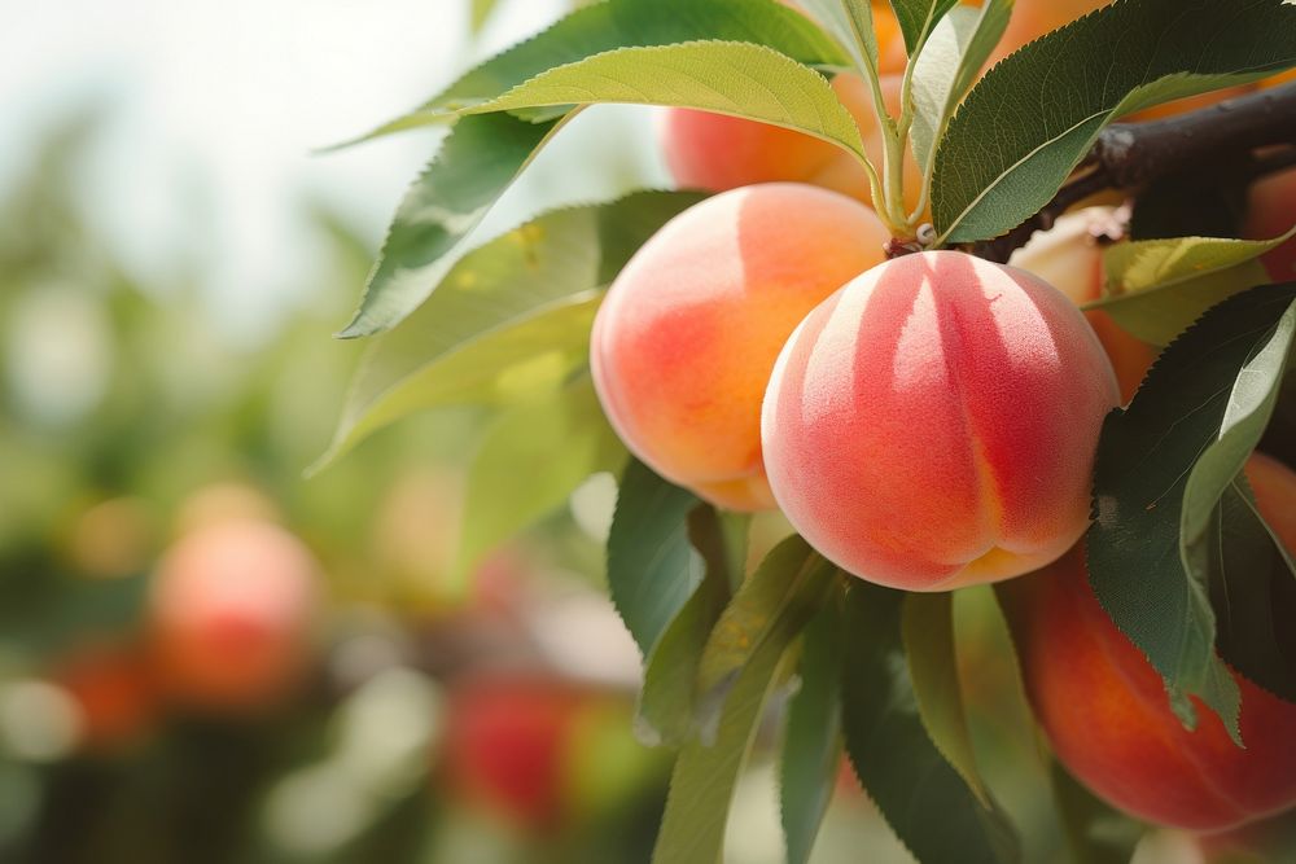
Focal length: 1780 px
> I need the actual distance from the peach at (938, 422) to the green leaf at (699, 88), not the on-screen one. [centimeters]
~8.6 centimeters
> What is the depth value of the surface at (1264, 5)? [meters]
Maybe 0.358 meters.
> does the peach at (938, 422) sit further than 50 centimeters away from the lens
no
